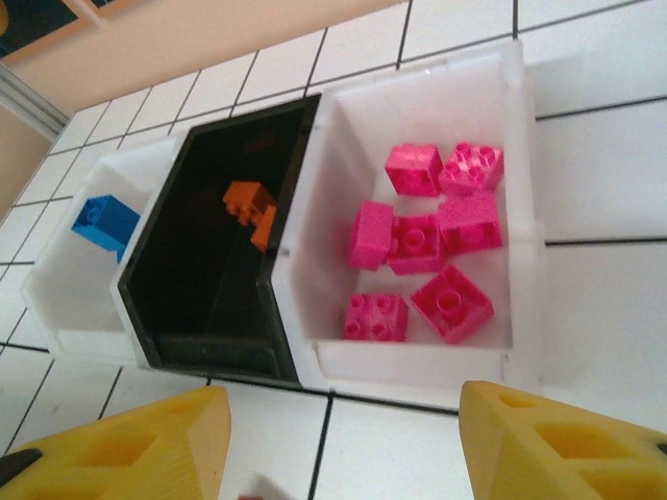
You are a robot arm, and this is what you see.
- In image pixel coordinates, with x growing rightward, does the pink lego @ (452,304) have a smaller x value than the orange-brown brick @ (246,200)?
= no
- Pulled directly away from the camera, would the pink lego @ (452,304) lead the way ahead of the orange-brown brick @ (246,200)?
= no
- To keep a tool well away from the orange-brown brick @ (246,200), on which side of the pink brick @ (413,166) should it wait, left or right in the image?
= right
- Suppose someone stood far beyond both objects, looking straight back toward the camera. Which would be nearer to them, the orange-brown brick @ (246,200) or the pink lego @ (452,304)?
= the orange-brown brick
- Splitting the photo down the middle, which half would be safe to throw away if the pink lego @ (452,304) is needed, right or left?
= left
